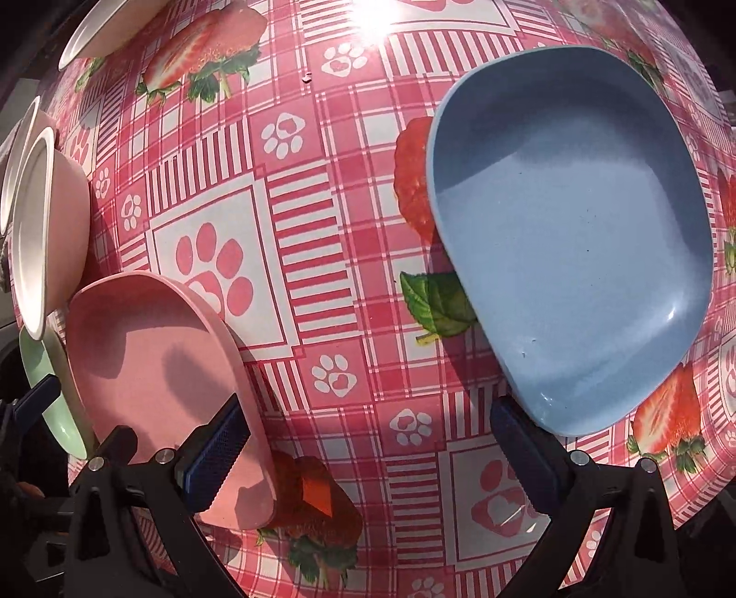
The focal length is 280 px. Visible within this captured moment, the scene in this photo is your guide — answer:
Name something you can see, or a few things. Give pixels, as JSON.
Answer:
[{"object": "pink plate", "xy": [152, 359]}]

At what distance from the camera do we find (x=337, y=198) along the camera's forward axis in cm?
10.2
